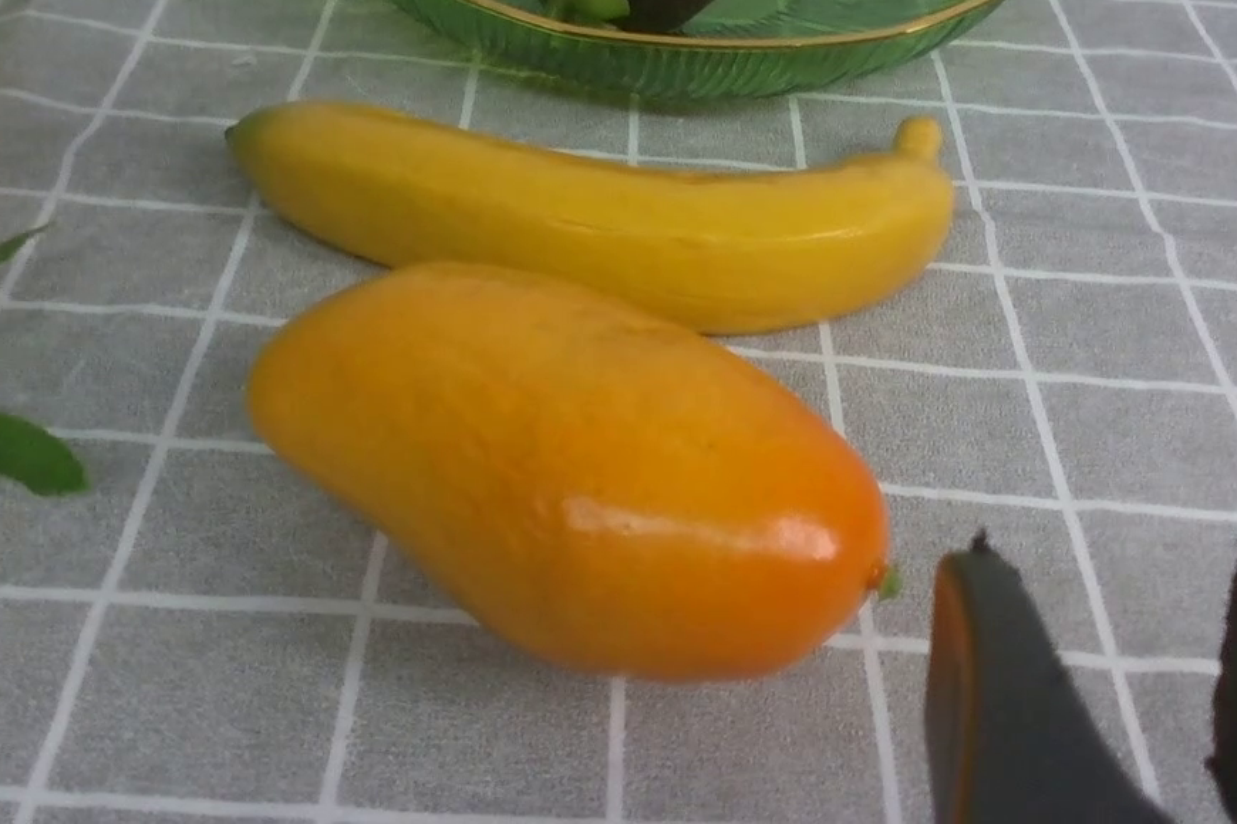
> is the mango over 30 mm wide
yes
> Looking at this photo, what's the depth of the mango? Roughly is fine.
199 mm
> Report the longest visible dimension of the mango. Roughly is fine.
103 mm
